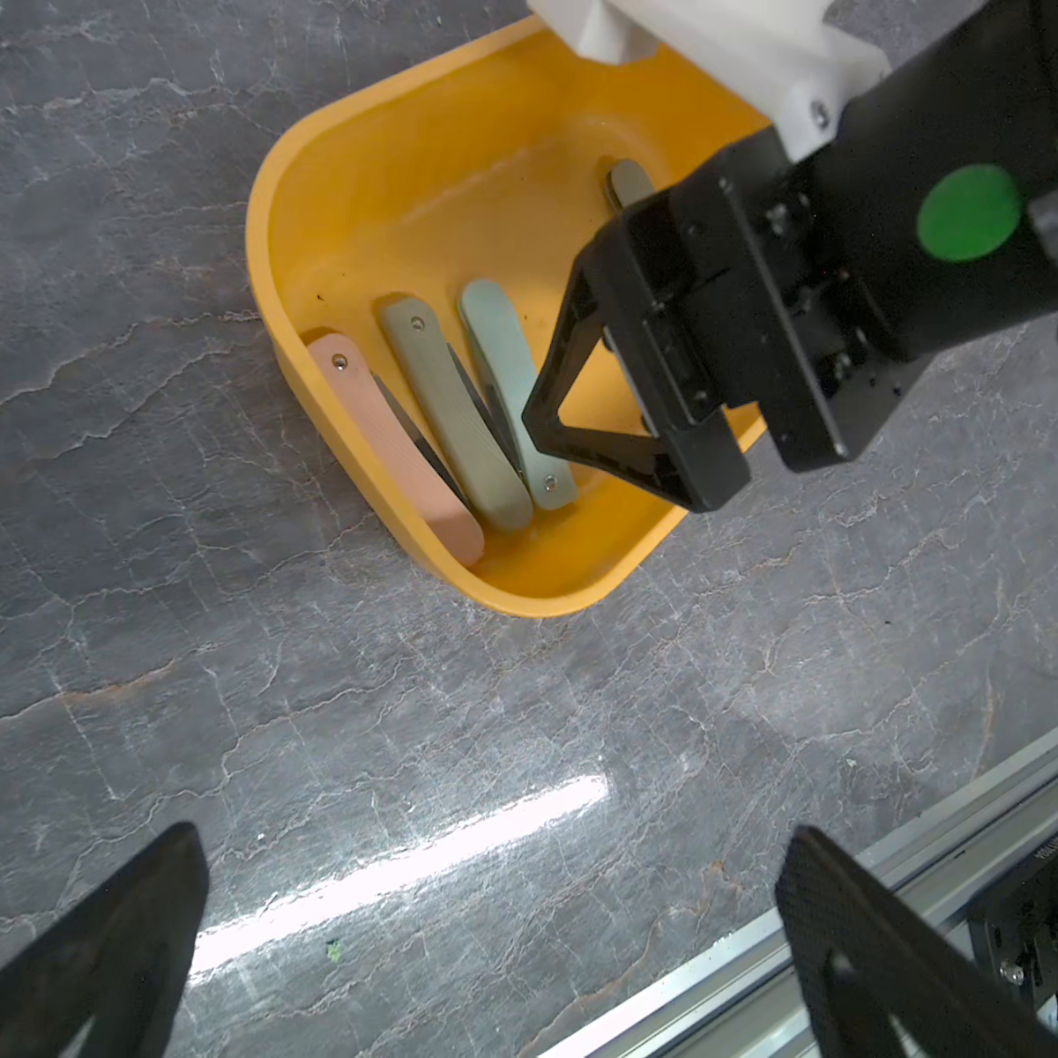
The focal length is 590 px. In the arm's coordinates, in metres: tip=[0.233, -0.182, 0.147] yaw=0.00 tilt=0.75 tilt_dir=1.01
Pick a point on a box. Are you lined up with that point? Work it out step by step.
Box: pixel (383, 147)
Where the gripper would land if lowered vertically: (315, 721)
Error right in the picture ≈ 0.007 m
Error up in the picture ≈ 0.188 m
Picture right, in the arm's axes = (cos(yaw), sin(yaw)) = (cos(0.00), sin(0.00)) = (1.000, 0.000)
Picture up, in the arm's axes = (-sin(yaw), cos(yaw)) = (0.000, 1.000)
Move = error right × picture right + error up × picture up = 0.007 × (1.000, 0.000) + 0.188 × (0.000, 1.000) = (0.007, 0.188) m
New position = tip + move = (0.233, -0.182) + (0.007, 0.188) = (0.240, 0.006) m
Length of the move = √(0.007² + 0.188²) = 0.188 m
Lined up (within 0.02 m)? 0.188 ≥ 0.02, so no
